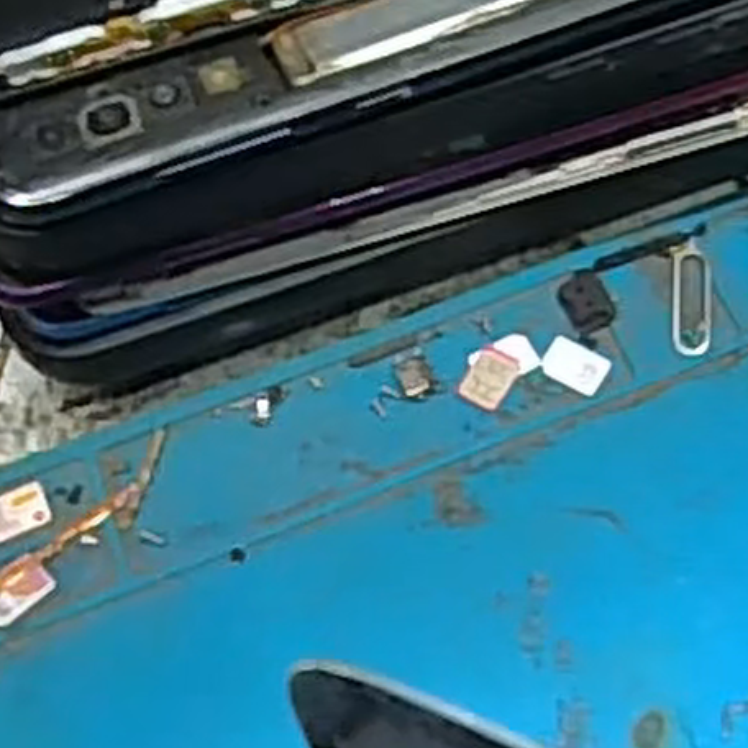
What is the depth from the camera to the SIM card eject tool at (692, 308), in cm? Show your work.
Edges: (692, 245), (692, 357)
Physical span parallel to the image plane ≈ 2.3 cm
Apparent span = 357 - 245 = 112 px
Focal length ≈ 1300 px
Depth = focal length × physical span / apparent span = 1300 × 2.3 / 112 = 26.7 cm
